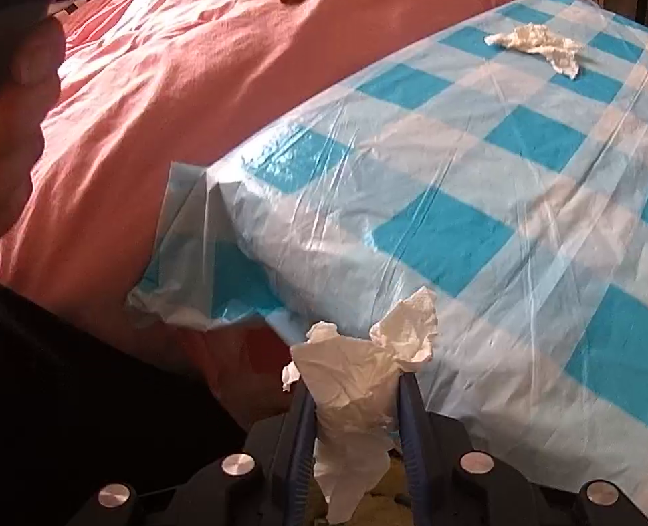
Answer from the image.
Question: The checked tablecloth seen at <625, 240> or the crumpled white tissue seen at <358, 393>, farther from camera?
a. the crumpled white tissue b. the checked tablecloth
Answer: b. the checked tablecloth

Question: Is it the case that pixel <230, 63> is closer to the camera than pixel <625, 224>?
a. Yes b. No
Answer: b. No

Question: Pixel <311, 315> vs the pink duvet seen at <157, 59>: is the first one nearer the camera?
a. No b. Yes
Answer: b. Yes

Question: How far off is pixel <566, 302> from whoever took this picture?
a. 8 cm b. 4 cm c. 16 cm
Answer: c. 16 cm

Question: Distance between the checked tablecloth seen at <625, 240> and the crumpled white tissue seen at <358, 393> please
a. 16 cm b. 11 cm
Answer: a. 16 cm

